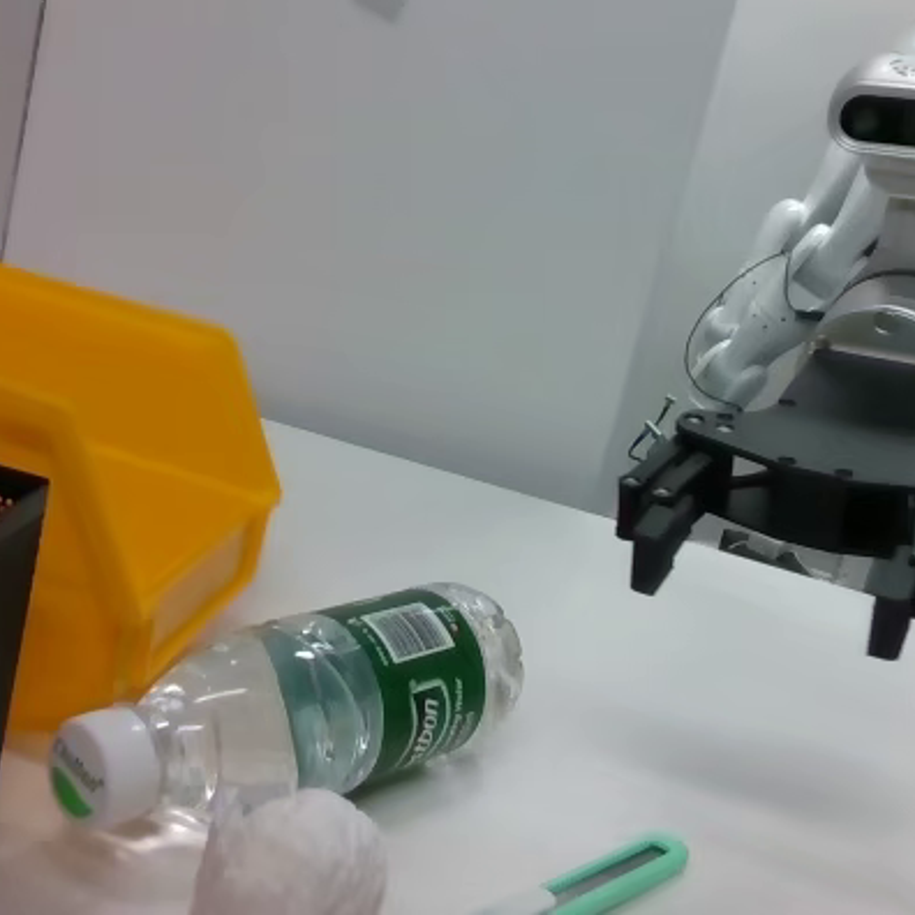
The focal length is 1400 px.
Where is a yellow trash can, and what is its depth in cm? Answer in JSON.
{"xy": [63, 347], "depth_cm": 56.0}
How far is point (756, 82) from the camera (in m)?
2.752
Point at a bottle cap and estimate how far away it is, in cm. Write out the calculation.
Position in the image: (105, 759)
Endpoints: (86, 714), (121, 821)
Size in the image = √((121 - 86)² + (821 - 714)²) = 113 px
Physical size ≈ 3.1 cm
Depth = focal length × physical size / size in the image = 1400 × 3.1 / 113 = 38.4 cm
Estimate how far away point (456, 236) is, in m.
0.854
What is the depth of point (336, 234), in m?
0.861
